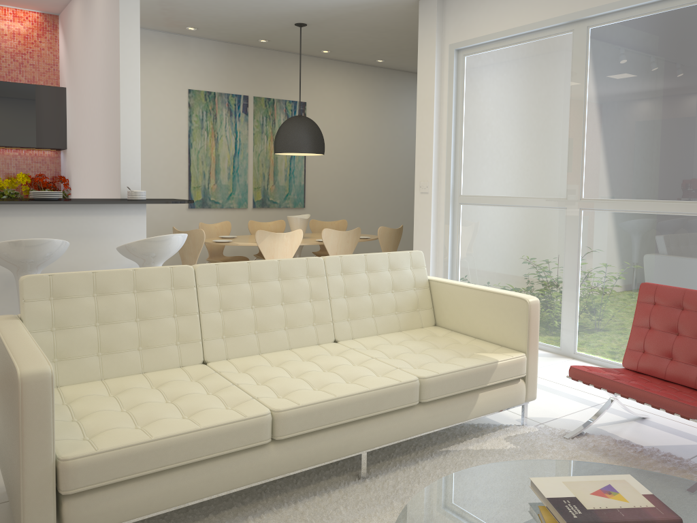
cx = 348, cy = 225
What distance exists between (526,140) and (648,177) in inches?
44.0

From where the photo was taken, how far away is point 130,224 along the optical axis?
13.9ft

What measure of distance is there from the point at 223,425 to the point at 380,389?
0.75 metres

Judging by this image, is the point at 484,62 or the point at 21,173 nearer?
the point at 484,62

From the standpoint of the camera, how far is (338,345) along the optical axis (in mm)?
3360

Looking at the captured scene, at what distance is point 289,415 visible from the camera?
2.43 metres

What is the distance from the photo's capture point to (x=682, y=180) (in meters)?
4.09

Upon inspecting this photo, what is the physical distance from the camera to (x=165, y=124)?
746 centimetres

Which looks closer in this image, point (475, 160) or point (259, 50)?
point (475, 160)

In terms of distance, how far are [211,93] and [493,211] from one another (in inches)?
164

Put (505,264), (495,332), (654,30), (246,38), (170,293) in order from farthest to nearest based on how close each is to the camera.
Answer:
(246,38), (505,264), (654,30), (495,332), (170,293)

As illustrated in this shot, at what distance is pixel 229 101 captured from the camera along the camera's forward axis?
7904mm

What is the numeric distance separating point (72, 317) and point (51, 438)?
85cm

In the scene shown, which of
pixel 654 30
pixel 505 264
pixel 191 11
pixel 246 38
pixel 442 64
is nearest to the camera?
pixel 654 30

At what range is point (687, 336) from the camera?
3.18m

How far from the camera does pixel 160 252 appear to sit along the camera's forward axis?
3.84 m

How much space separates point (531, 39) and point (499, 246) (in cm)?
179

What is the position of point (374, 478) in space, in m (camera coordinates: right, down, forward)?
(0.12, 1.15, 2.75)

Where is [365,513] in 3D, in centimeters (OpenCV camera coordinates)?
(7, 117, 246)

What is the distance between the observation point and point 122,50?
4.74 metres

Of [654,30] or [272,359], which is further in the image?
[654,30]

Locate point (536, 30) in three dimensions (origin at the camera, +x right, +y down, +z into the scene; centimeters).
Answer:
(155, -162, 498)

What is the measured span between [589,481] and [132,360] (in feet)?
6.53
